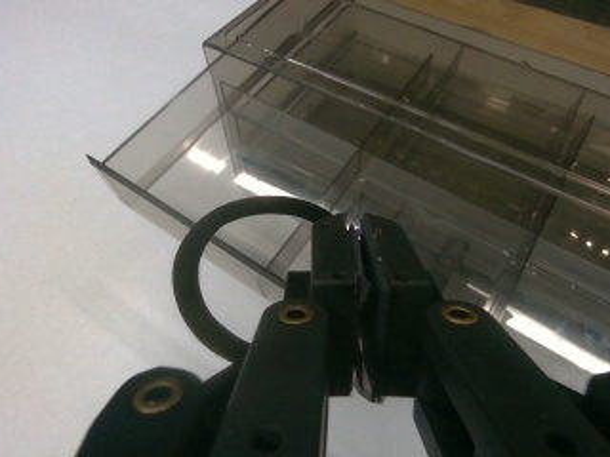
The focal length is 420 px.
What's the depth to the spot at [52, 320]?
22.3 centimeters
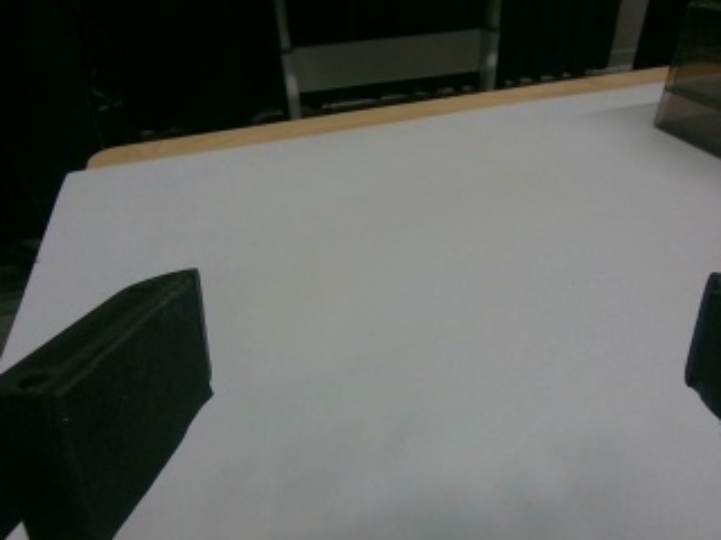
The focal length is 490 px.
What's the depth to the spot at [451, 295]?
26.1 centimeters
